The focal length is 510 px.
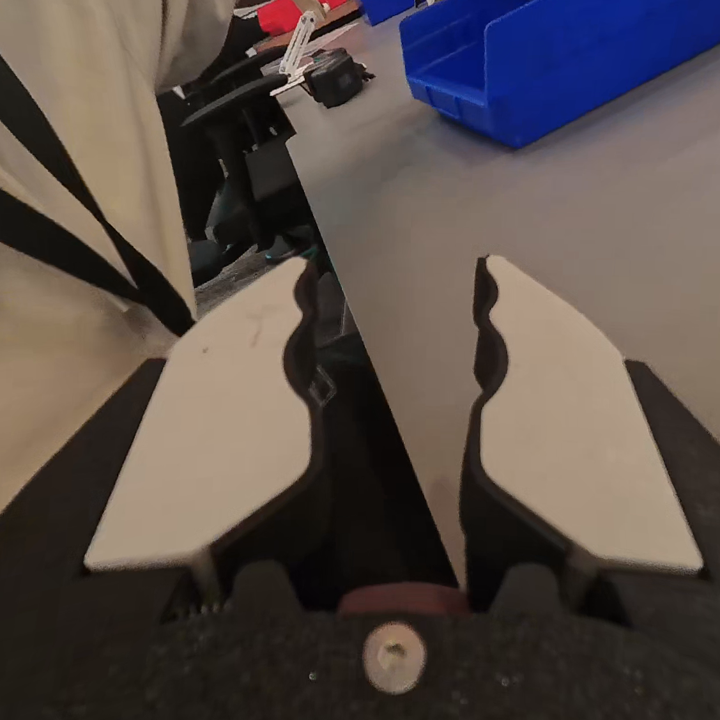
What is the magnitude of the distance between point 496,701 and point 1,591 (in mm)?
55

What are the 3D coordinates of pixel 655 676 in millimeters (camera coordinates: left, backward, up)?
(-28, -50, -29)

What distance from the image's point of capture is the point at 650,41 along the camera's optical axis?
0.366 meters

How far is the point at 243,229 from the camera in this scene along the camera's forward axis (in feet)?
4.060

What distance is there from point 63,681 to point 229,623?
0.017 meters

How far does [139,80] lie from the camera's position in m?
0.340

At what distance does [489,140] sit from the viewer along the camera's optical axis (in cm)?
44.2

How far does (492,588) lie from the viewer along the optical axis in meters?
0.179

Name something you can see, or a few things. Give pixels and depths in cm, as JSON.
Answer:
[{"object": "grey table", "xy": [717, 285], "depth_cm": 22.0}, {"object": "blue bin", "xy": [617, 33], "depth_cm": 35.5}]

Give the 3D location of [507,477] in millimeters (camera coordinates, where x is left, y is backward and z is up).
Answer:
(-21, -72, -16)

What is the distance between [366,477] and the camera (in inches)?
9.63

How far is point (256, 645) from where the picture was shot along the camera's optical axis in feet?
0.179

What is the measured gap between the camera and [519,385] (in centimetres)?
8.5
